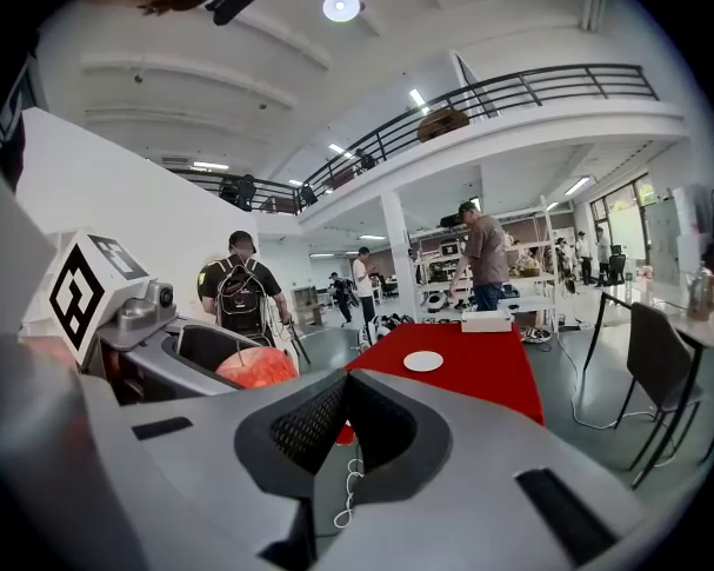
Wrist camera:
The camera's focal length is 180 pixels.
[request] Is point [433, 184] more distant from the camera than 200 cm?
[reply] yes
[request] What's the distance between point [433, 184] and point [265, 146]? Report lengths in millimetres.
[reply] 5252 mm
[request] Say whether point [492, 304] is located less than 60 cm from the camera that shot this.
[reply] no
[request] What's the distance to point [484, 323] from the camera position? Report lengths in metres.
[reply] 0.758 m
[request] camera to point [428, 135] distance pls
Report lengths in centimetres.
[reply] 225.4 cm
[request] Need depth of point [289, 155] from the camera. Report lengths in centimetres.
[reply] 422.2 cm
